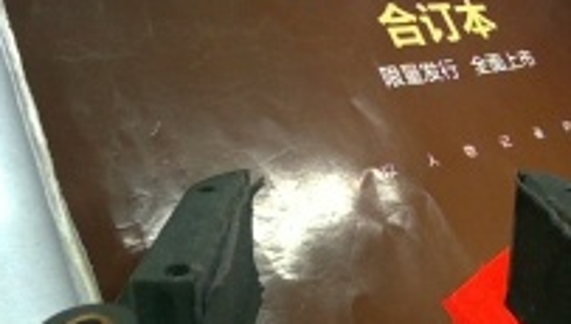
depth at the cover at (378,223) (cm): 12.8
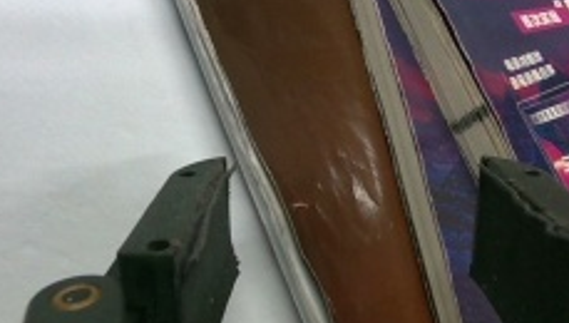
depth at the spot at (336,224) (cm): 13.7
